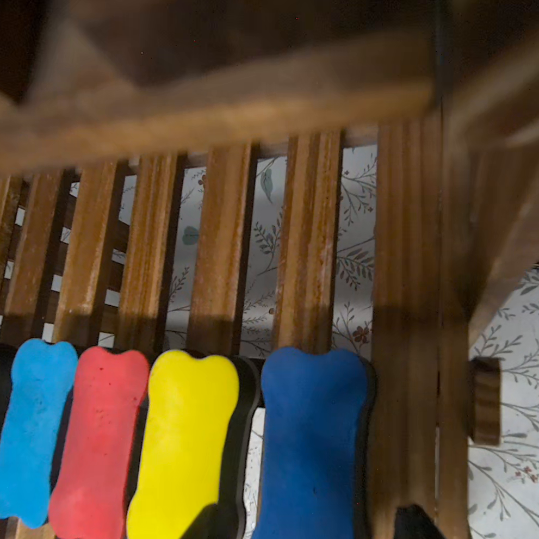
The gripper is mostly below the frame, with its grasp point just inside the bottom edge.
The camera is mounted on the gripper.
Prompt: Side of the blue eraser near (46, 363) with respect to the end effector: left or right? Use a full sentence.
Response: Relative to my fingers, the blue eraser near (46, 363) is on my left.

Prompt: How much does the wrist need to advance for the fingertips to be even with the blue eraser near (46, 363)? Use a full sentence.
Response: Projected onto the approach axis, the distance from the fingertips to the blue eraser near (46, 363) comes to 0.076 meters.

